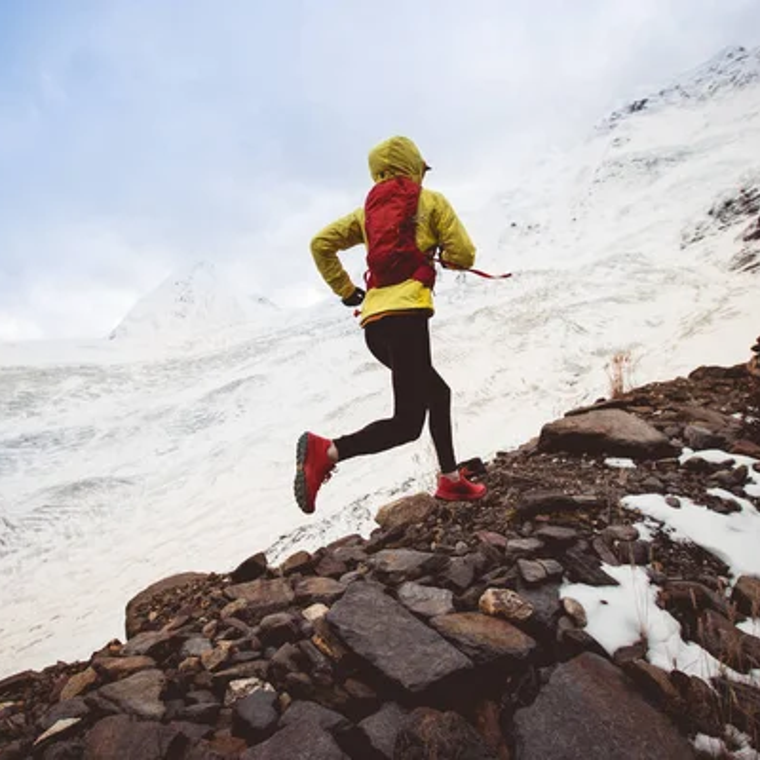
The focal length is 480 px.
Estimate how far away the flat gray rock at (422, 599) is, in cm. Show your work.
Endpoints: (397, 594), (454, 607)
Physical size ≈ 25.8 cm
Apparent size = √((454 - 397)² + (607 - 594)²) = 58 px
Depth = focal length × physical size / apparent size = 480 × 25.8 / 58 = 213.5 cm
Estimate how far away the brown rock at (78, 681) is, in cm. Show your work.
Endpoints: (58, 696), (96, 672)
Physical size ≈ 19.9 cm
Apparent size = √((96 - 58)² + (696 - 672)²) = 45 px
Depth = focal length × physical size / apparent size = 480 × 19.9 / 45 = 212.3 cm
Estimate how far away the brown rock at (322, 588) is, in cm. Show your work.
Endpoints: (293, 588), (345, 589)
Physical size ≈ 26.9 cm
Apparent size = √((345 - 293)² + (589 - 588)²) = 52 px
Depth = focal length × physical size / apparent size = 480 × 26.9 / 52 = 248.3 cm
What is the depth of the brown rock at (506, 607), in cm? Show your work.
Endpoints: (480, 596), (534, 611)
Physical size ≈ 22.5 cm
Apparent size = √((534 - 480)² + (611 - 596)²) = 56 px
Depth = focal length × physical size / apparent size = 480 × 22.5 / 56 = 192.9 cm
